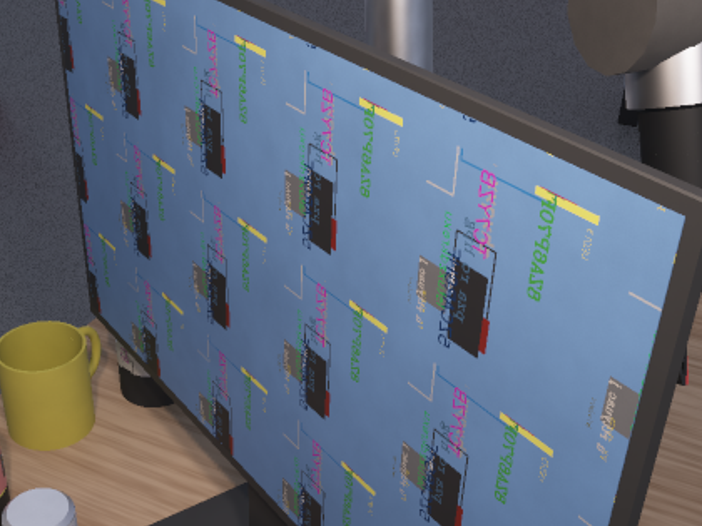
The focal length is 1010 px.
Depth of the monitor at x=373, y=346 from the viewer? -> 0.573 m
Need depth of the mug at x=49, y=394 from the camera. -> 0.927 m
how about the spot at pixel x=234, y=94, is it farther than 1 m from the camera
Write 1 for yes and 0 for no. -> 0
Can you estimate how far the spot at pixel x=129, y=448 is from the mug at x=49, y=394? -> 0.098 m
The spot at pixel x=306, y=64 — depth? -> 0.549 m
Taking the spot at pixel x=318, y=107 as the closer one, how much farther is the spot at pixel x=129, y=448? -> 0.417 m
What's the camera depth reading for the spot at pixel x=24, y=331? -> 0.978 m
